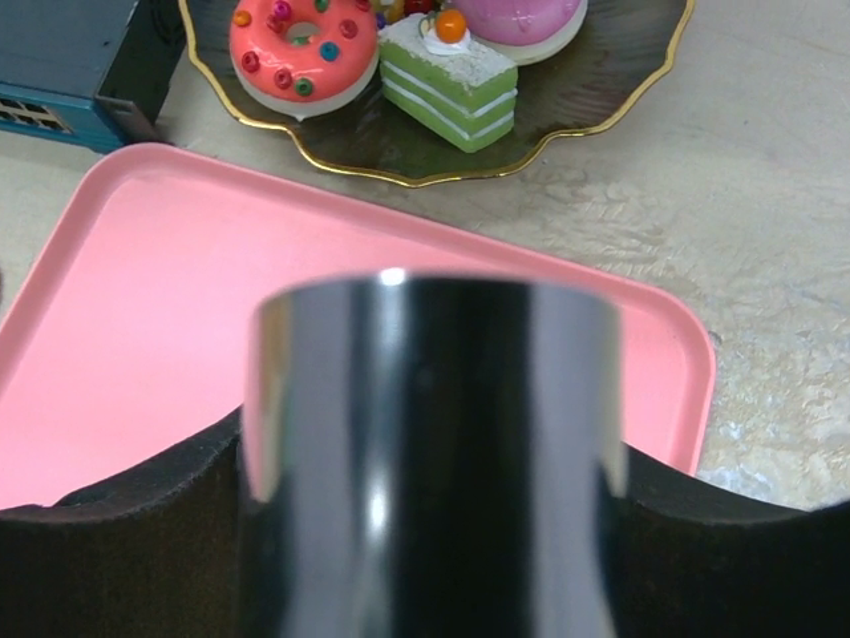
**Which edge of the image, right or left, is the pink donut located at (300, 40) closer to than the gripper is?**
left

**The pink tray located at (187, 233) never gets reached by a sideways scan starting at the image centre if the scan goes which way, left or right?**
right

**If I widen the canvas only on the side where the pink donut lies relative to the gripper, do I extend the right or left edge?**
left

